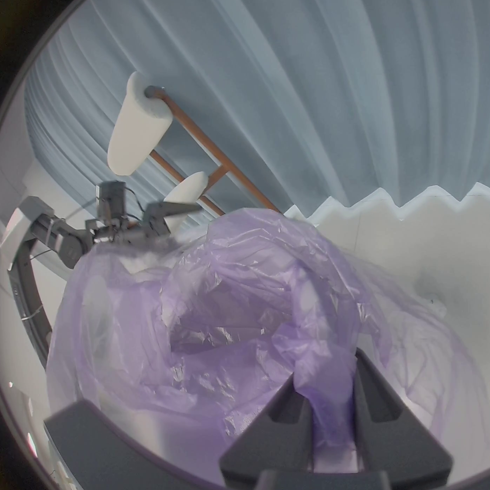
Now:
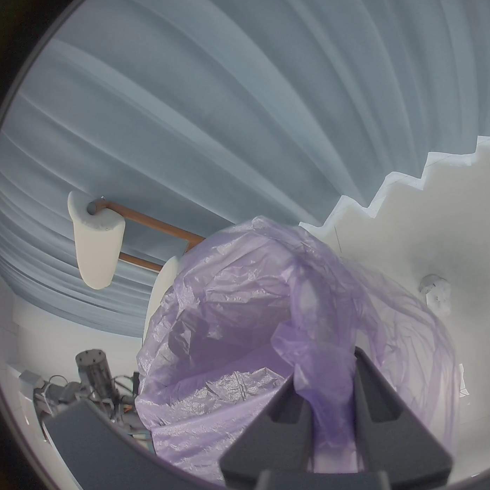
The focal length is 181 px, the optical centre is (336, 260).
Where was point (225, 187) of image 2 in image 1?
[277, 131]
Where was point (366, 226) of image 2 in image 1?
[390, 224]
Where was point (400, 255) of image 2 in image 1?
[411, 263]
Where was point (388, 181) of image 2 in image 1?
[429, 192]
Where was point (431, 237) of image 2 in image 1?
[447, 259]
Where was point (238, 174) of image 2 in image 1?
[294, 123]
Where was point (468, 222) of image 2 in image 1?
[488, 261]
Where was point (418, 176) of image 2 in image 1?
[459, 199]
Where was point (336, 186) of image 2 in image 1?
[379, 176]
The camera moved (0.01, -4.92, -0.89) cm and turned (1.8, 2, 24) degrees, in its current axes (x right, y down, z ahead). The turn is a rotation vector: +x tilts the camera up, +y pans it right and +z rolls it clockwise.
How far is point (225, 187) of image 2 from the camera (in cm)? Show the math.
Match in image 1: (277, 131)
Lens distortion: too large to triangulate
Estimated depth ≈ 50.3 cm
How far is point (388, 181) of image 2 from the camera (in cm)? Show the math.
Match in image 1: (429, 192)
Lens distortion: too large to triangulate
Estimated depth ≈ 65.5 cm
